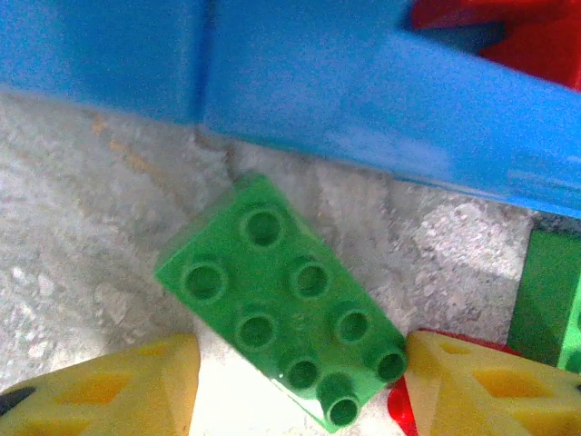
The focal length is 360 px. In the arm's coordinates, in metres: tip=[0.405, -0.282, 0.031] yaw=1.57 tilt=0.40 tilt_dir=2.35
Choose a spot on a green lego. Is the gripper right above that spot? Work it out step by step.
Green lego: pixel (546, 327)
Where the gripper would land: (299, 352)
Error right in the picture ≈ 0.082 m
Error up in the picture ≈ -0.004 m
Picture right, in the arm's axes = (cos(yaw), sin(yaw)) = (cos(1.57), sin(1.57)) = (0.001, 1.000)
Picture up, in the arm's axes = (-sin(yaw), cos(yaw)) = (-1.000, 0.001)
Move = error right × picture right + error up × picture up = 0.082 × (0.001, 1.000) + (-0.004) × (-1.000, 0.001) = (0.004, 0.082) m
New position = tip + move = (0.405, -0.282) + (0.004, 0.082) = (0.409, -0.200) m
Length of the move = √(0.004² + 0.082²) = 0.082 m
Lined up (within 0.02 m)? 0.082 ≥ 0.02, so no
